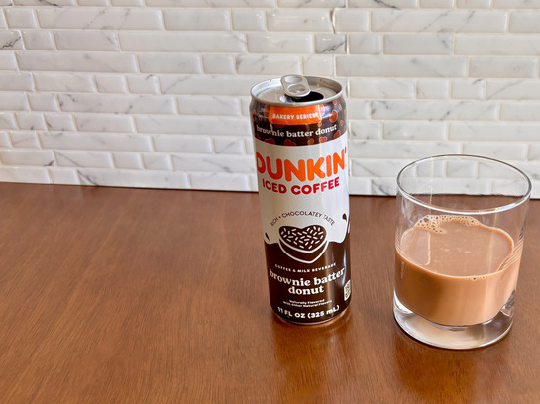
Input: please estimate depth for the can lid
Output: About 0.531 m
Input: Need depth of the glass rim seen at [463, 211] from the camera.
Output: About 0.536 m
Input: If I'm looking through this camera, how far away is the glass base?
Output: About 0.588 m
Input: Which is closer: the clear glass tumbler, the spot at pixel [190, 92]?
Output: The clear glass tumbler
